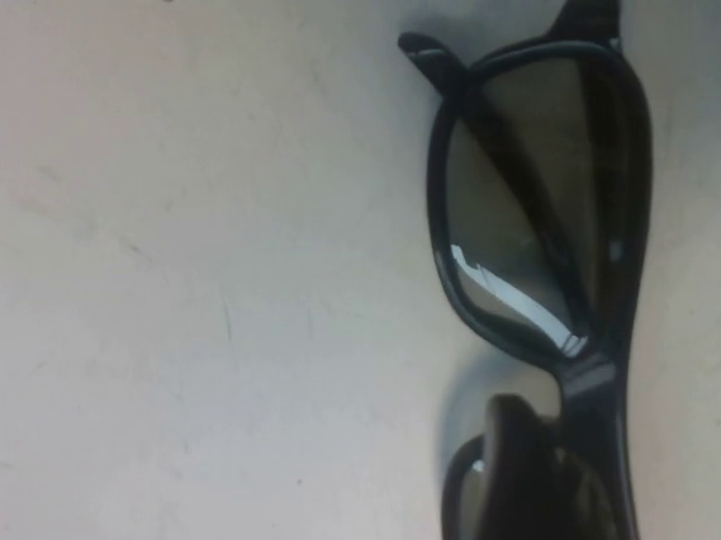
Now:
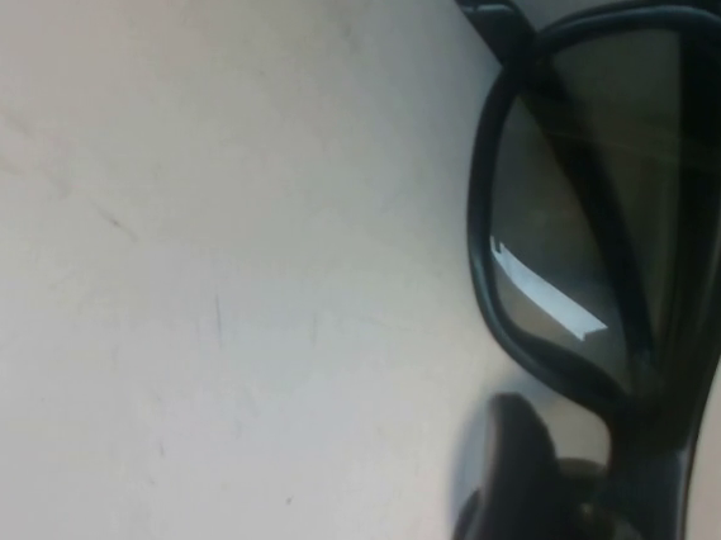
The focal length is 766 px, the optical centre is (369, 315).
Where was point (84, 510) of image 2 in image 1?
[119, 507]
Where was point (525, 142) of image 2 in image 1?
[469, 156]
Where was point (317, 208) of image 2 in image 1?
[303, 224]
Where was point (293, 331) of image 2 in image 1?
[291, 330]
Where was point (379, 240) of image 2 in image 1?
[357, 246]
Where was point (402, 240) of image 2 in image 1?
[376, 244]
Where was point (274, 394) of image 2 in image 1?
[278, 387]
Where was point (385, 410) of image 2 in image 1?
[375, 392]
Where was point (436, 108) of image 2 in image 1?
[394, 134]
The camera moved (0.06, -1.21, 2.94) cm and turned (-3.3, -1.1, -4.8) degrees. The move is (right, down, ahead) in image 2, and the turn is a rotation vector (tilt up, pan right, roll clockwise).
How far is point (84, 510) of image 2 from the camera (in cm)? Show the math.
Same point in image 1: (119, 507)
Lens distortion: small
With the camera's turn undone = (119, 507) rotated by (3.3, 1.1, 4.8) degrees = (125, 439)
Shift in y = 439 - 510 = -71 px
Pixels from centre = 439 - 315 = 124 px
Depth = (focal length · move down - pixels from centre · move ahead) / shift = (766 · (-1.21) - 124 · 2.94) / (-71) = (-926.86 - 364.56) / (-71) = -1291.42 / (-71) = 18.2 cm
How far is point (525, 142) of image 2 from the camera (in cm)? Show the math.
Same point in image 1: (469, 156)
Lens distortion: small
With the camera's turn undone = (469, 156) rotated by (3.3, 1.1, 4.8) degrees = (500, 119)
Shift in x = 500 - 525 = -25 px
Pixels from centre = 500 - 369 = 131 px
Depth = (focal length · move right - pixels from centre · move ahead) / shift = (766 · 0.06 - 131 · 2.94) / (-25) = (45.96 - 385.14) / (-25) = -339.18 / (-25) = 13.6 cm
